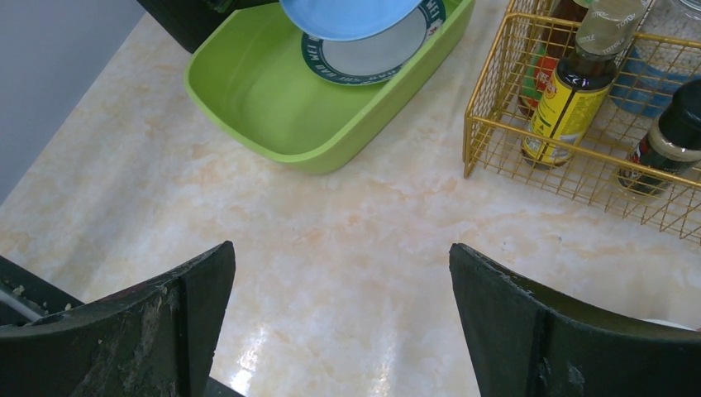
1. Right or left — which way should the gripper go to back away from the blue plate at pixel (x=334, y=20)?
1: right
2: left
1
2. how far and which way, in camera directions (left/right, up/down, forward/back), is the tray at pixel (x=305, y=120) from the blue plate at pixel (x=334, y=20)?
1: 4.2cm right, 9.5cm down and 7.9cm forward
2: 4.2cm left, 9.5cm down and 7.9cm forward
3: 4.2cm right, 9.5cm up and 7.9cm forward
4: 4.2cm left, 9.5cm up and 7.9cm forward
2
